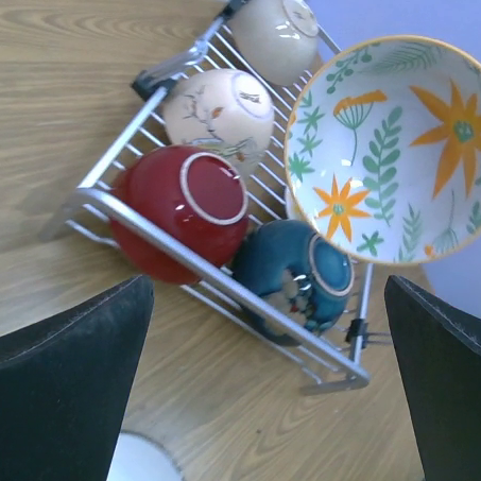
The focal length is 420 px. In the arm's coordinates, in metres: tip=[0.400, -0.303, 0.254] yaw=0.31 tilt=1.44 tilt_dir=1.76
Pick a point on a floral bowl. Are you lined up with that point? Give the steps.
Floral bowl: at (401, 151)
Going straight down, the gripper lands at: (60, 378)
Gap right in the picture ≈ 0.096 m
Gap up in the picture ≈ 0.112 m
Picture right, in the arm's axes = (cos(yaw), sin(yaw)) = (cos(0.31), sin(0.31)) = (0.952, 0.305)
Picture up, in the arm's axes = (-sin(yaw), cos(yaw)) = (-0.305, 0.952)
Move = gap right × picture right + gap up × picture up = 0.096 × (0.952, 0.305) + 0.112 × (-0.305, 0.952) = (0.057, 0.136) m
New position = tip + move = (0.400, -0.303) + (0.057, 0.136) = (0.457, -0.167) m
Length of the move = √(0.057² + 0.136²) = 0.147 m
Lined up (within 0.02 m)? 0.147 ≥ 0.02, so no
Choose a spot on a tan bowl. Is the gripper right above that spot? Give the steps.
Tan bowl: at (277, 32)
Going straight down, the gripper lands at: (60, 378)
Gap right in the picture ≈ 0.107 m
Gap up in the picture ≈ 0.382 m
Picture right, in the arm's axes = (cos(yaw), sin(yaw)) = (cos(0.31), sin(0.31)) = (0.952, 0.305)
Picture up, in the arm's axes = (-sin(yaw), cos(yaw)) = (-0.305, 0.952)
Move = gap right × picture right + gap up × picture up = 0.107 × (0.952, 0.305) + 0.382 × (-0.305, 0.952) = (-0.015, 0.396) m
New position = tip + move = (0.400, -0.303) + (-0.015, 0.396) = (0.385, 0.093) m
Length of the move = √((-0.015)² + 0.396²) = 0.396 m
Lined up (within 0.02 m)? 0.396 ≥ 0.02, so no
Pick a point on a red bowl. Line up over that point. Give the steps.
Red bowl: at (182, 213)
Going straight down, the gripper lands at: (60, 378)
Gap right in the picture ≈ 0.023 m
Gap up in the picture ≈ 0.099 m
Picture right, in the arm's axes = (cos(yaw), sin(yaw)) = (cos(0.31), sin(0.31)) = (0.952, 0.305)
Picture up, in the arm's axes = (-sin(yaw), cos(yaw)) = (-0.305, 0.952)
Move = gap right × picture right + gap up × picture up = 0.023 × (0.952, 0.305) + 0.099 × (-0.305, 0.952) = (-0.008, 0.101) m
New position = tip + move = (0.400, -0.303) + (-0.008, 0.101) = (0.392, -0.202) m
Length of the move = √((-0.008)² + 0.101²) = 0.101 m
Lined up already (within 0.02 m)? 0.101 ≥ 0.02, so no
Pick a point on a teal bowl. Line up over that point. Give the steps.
Teal bowl: at (292, 272)
Going straight down, the gripper lands at: (60, 378)
Gap right in the picture ≈ 0.131 m
Gap up in the picture ≈ 0.087 m
Picture right, in the arm's axes = (cos(yaw), sin(yaw)) = (cos(0.31), sin(0.31)) = (0.952, 0.305)
Picture up, in the arm's axes = (-sin(yaw), cos(yaw)) = (-0.305, 0.952)
Move = gap right × picture right + gap up × picture up = 0.131 × (0.952, 0.305) + 0.087 × (-0.305, 0.952) = (0.098, 0.123) m
New position = tip + move = (0.400, -0.303) + (0.098, 0.123) = (0.498, -0.180) m
Length of the move = √(0.098² + 0.123²) = 0.157 m
Lined up already (within 0.02 m)? 0.157 ≥ 0.02, so no
